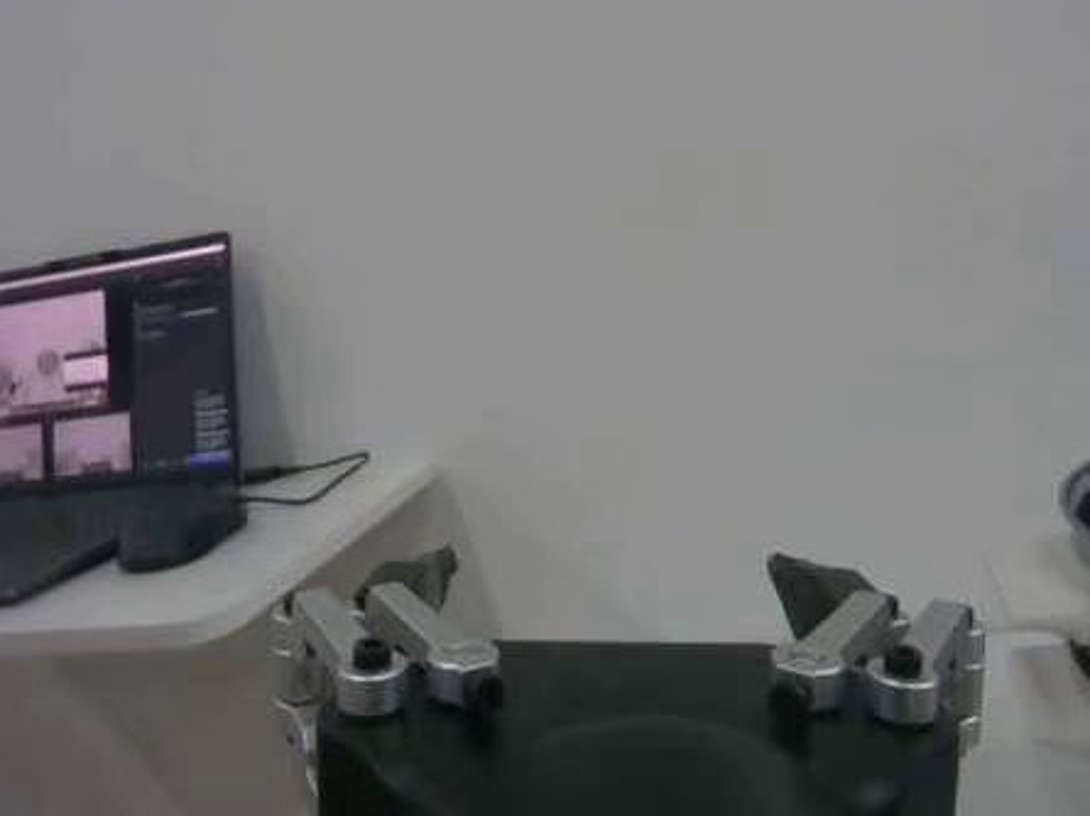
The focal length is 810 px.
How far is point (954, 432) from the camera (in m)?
0.70
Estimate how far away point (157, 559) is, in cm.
56.9
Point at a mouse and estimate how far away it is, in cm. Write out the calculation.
Position in the image: (170, 535)
Edges: (118, 550), (247, 519)
Apparent size = √((247 − 118)² + (550 − 519)²) = 133 px
Actual size ≈ 9.6 cm
Depth = focal length × actual size / apparent size = 810 × 9.6 / 133 = 58.5 cm
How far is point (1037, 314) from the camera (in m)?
0.67
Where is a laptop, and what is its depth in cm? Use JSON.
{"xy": [94, 383], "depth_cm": 82.8}
